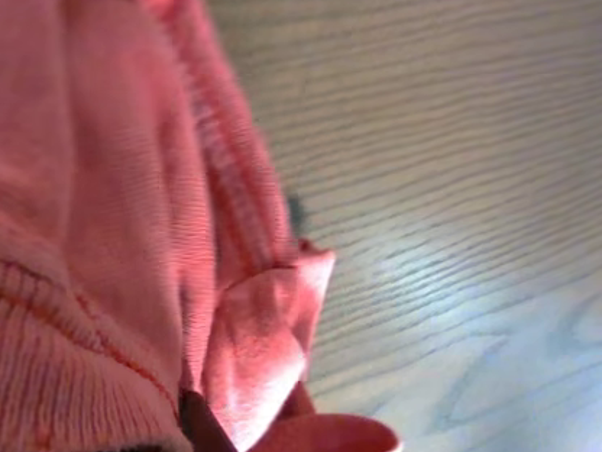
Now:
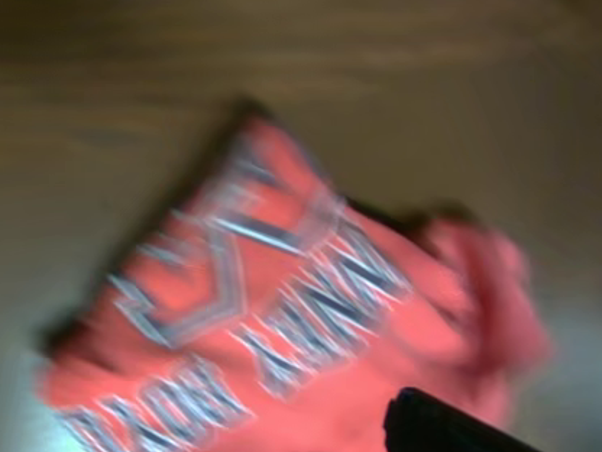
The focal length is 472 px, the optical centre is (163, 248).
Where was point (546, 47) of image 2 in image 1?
out of view
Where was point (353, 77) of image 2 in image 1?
out of view
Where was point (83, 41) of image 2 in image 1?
out of view
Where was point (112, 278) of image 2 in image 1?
out of view
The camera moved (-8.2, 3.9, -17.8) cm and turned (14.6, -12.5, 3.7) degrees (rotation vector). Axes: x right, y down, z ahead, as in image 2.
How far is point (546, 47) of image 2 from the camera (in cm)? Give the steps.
In image 1: out of view, so can't triangulate
Depth by eye ≈ 33.1 cm
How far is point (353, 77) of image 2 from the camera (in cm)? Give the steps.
In image 1: out of view, so can't triangulate
Depth by eye ≈ 29.8 cm
